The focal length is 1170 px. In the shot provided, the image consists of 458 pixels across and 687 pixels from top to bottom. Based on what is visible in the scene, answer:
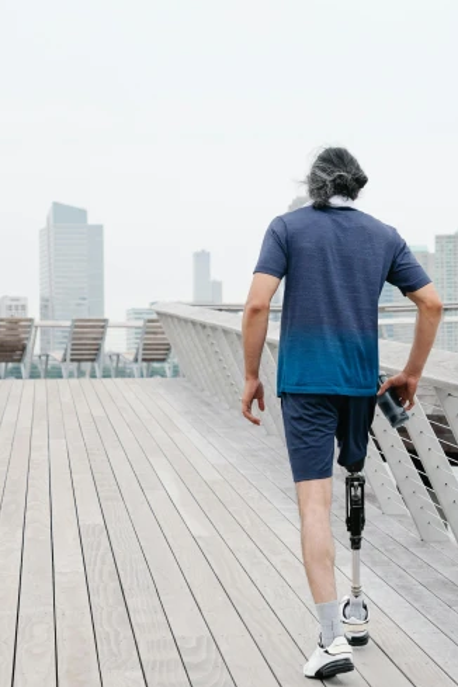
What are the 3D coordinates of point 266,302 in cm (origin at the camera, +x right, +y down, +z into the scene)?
(11, -12, 332)

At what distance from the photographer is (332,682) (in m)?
3.27

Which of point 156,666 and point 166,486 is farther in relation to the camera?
point 166,486

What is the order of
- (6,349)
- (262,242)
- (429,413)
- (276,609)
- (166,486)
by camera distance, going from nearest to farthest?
(262,242) < (276,609) < (166,486) < (429,413) < (6,349)

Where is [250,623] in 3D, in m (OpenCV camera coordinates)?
(0.07, 0.92, 3.86)

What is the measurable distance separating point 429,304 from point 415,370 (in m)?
0.23

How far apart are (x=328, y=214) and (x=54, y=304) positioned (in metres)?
15.6

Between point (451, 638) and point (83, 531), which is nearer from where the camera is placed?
point (451, 638)

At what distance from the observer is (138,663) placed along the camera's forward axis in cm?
343

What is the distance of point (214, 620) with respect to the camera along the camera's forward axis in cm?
389

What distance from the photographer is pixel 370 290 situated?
11.0ft

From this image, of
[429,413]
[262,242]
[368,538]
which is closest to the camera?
[262,242]

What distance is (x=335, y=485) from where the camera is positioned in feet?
21.2

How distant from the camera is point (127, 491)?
6417mm

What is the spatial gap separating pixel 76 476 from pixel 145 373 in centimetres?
976

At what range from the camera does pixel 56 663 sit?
3.45 metres

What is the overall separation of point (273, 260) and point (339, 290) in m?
0.20

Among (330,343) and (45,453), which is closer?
(330,343)

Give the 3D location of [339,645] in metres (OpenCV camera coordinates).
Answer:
(0.31, 0.84, 3.25)

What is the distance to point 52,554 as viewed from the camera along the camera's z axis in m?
4.90

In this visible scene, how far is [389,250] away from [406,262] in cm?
9

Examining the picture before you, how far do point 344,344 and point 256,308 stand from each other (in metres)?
0.27

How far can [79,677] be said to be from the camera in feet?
10.9
